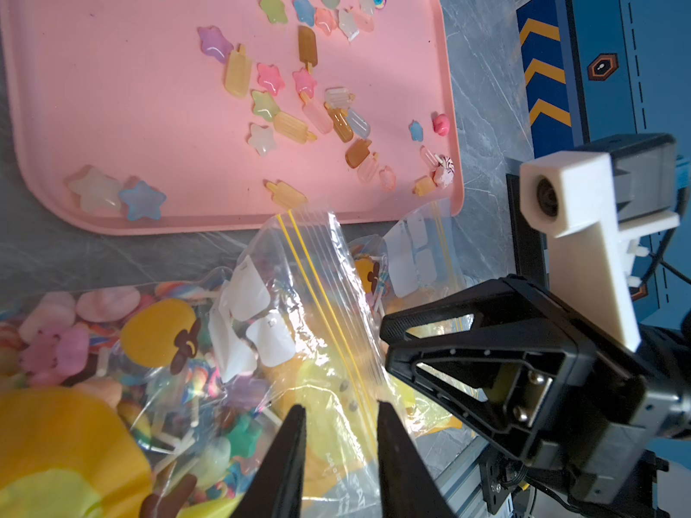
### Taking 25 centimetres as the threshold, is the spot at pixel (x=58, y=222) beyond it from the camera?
no

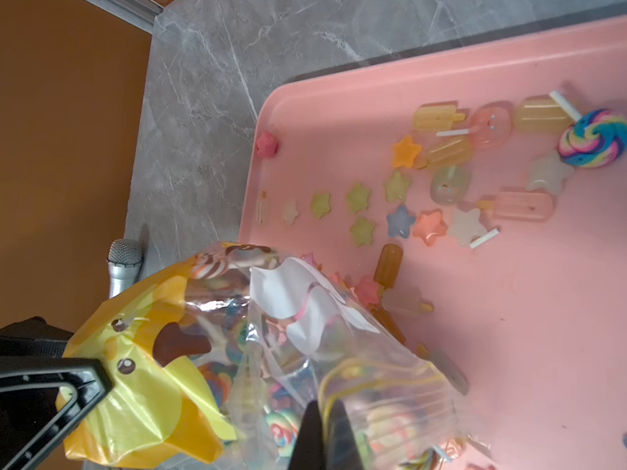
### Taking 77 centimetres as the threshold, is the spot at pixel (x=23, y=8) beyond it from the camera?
no

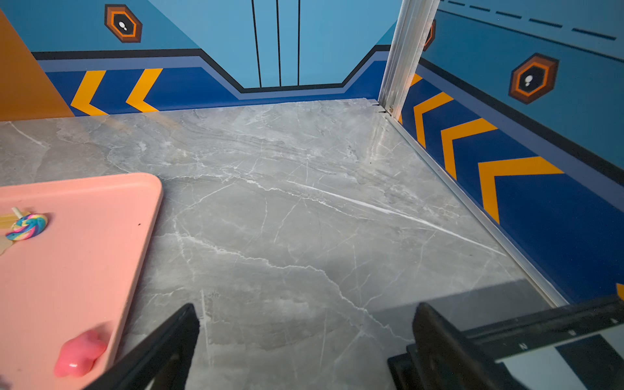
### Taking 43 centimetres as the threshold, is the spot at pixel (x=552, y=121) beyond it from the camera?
no

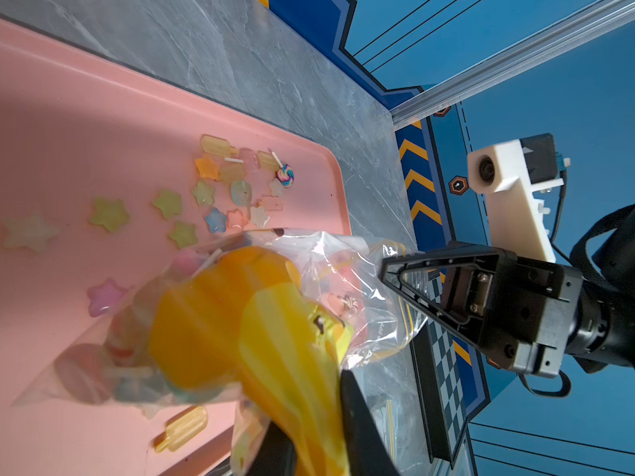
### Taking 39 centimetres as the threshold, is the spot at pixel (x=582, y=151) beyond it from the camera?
yes

